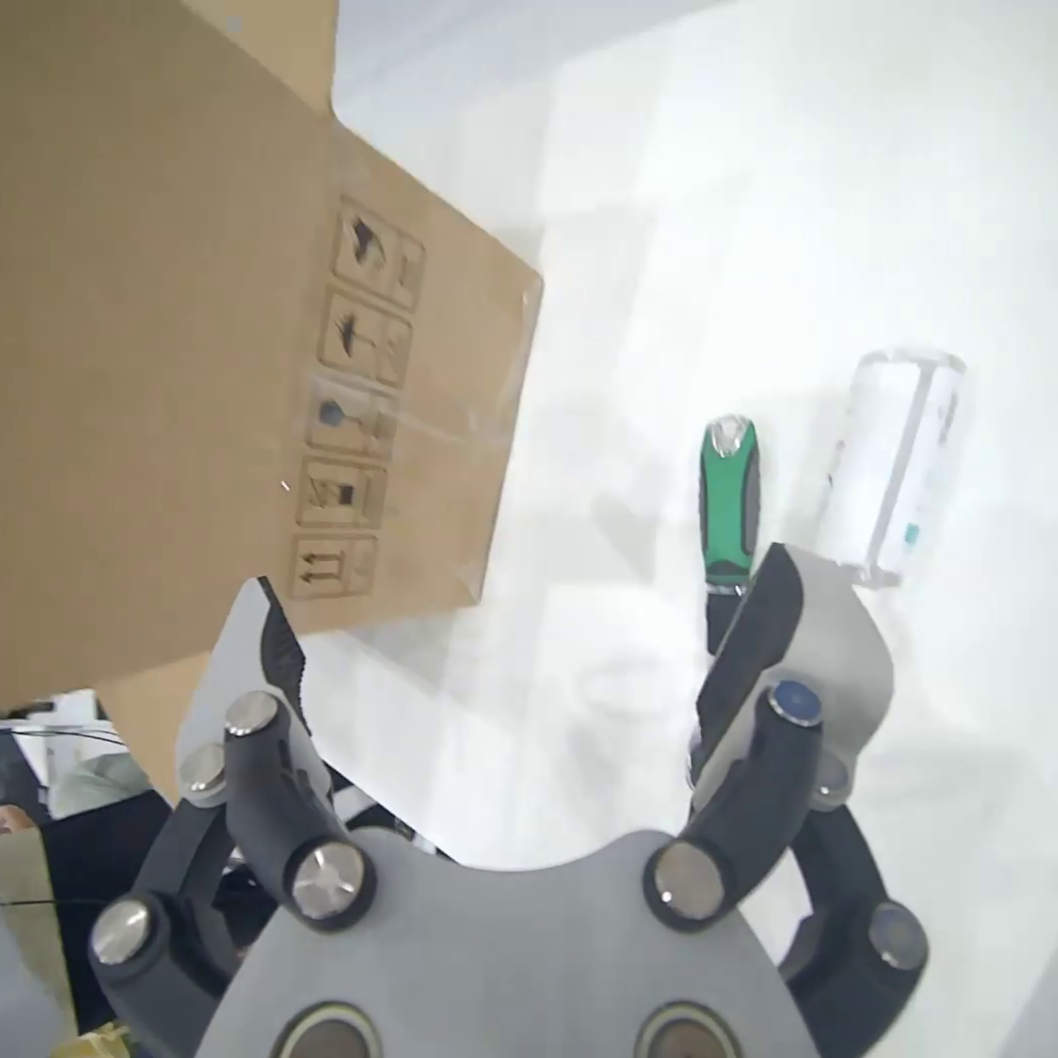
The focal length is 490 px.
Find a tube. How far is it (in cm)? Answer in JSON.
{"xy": [892, 464], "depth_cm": 19.9}
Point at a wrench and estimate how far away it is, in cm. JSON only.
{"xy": [727, 502], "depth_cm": 24.7}
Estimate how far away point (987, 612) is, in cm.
20.4
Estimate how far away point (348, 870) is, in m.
0.061
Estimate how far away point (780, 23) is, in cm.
23.5
